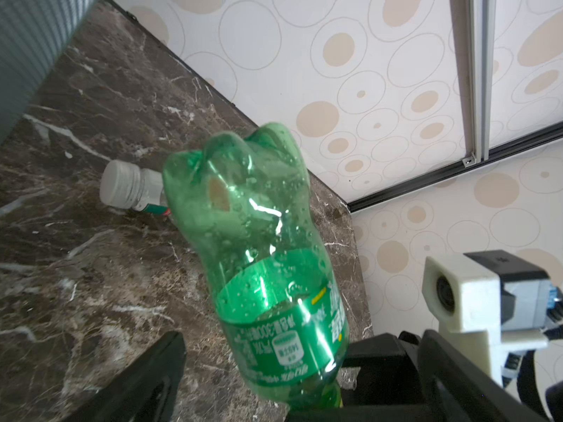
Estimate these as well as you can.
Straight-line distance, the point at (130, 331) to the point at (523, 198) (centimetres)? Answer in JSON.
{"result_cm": 91.3}
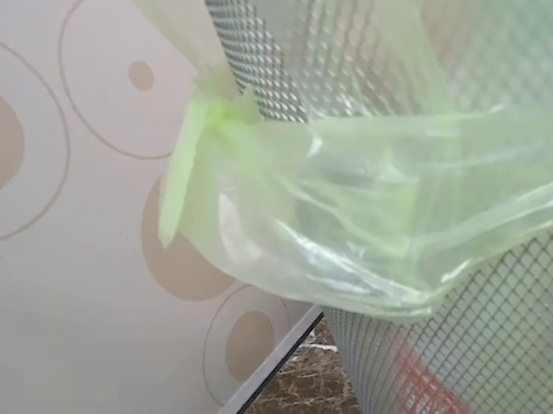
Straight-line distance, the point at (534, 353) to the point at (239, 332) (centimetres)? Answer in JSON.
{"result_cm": 35.6}
